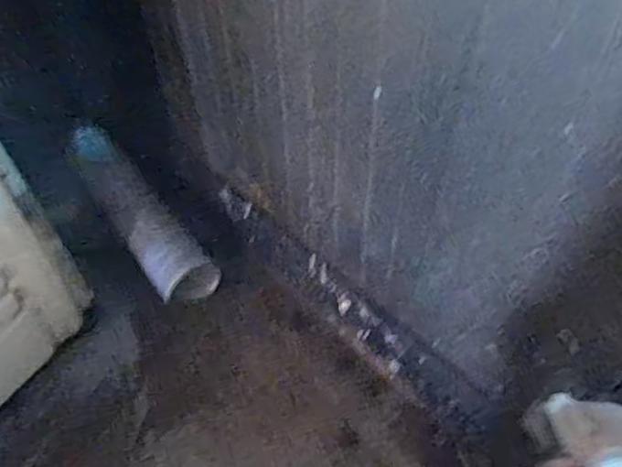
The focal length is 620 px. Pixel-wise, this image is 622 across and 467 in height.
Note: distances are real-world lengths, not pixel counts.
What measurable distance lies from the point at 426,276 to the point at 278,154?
17.9 centimetres

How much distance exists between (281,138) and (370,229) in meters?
0.114

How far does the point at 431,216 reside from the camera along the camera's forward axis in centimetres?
44.3

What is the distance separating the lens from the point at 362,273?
577 millimetres

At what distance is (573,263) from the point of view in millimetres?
349

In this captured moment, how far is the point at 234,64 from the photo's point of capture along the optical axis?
0.525m

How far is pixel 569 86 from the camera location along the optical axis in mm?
293

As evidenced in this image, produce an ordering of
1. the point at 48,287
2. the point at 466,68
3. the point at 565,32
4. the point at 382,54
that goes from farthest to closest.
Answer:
the point at 48,287, the point at 382,54, the point at 466,68, the point at 565,32

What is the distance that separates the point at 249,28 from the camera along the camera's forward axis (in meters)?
0.473

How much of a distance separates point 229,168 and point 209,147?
0.101 feet

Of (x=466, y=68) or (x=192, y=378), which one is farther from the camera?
(x=192, y=378)

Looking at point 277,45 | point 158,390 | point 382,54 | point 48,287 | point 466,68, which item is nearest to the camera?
point 466,68

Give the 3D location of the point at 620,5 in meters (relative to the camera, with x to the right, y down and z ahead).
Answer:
(0.127, -0.093, 0.253)

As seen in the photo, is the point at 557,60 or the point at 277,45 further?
the point at 277,45

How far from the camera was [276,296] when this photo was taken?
0.696 metres

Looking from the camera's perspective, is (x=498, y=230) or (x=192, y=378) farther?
(x=192, y=378)

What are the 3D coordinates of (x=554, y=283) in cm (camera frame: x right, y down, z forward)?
(14.7, 3.0, 37.2)

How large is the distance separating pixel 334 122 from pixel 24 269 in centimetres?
30.6

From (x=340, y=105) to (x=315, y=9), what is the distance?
0.072 m

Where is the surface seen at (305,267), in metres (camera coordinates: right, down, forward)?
(-0.005, 0.036, 0.646)

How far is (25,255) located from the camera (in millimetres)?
539

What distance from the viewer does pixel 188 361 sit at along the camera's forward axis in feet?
2.202

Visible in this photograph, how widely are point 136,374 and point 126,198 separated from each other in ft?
0.693
